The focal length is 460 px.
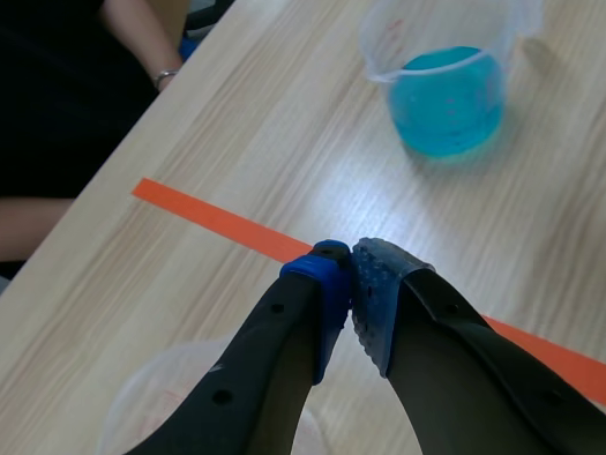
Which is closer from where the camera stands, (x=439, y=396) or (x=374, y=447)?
(x=439, y=396)

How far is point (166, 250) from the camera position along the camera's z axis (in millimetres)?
372

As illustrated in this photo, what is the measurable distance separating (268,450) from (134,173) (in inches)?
16.16

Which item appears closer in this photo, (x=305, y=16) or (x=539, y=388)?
(x=539, y=388)

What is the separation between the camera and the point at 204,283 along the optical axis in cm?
34.0

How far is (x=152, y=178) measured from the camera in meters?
0.423

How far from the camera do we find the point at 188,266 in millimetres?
355

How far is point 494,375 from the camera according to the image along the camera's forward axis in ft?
0.218

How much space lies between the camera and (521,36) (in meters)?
0.347

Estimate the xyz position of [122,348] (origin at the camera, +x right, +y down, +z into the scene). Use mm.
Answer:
(-134, 90, 338)

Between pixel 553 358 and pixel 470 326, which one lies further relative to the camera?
pixel 553 358

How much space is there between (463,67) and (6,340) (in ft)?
1.353

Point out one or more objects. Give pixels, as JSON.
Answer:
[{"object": "empty cup", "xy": [174, 405]}]

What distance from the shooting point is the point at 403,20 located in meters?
0.307

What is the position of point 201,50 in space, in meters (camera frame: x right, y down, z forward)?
(-0.111, -0.193, 0.502)

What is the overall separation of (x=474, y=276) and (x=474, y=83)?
11.3 cm

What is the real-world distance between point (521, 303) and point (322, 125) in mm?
209

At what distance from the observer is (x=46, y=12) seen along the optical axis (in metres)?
0.569
